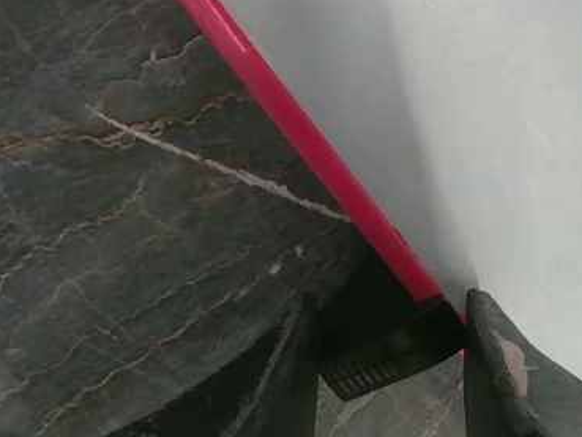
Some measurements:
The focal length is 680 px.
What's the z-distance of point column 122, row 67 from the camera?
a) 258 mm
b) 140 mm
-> b) 140 mm
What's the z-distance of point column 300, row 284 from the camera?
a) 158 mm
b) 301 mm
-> a) 158 mm
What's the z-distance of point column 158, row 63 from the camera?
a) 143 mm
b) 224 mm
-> a) 143 mm
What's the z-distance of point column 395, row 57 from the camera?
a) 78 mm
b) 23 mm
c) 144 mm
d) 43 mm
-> c) 144 mm
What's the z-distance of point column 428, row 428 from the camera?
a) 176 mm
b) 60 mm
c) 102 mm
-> a) 176 mm
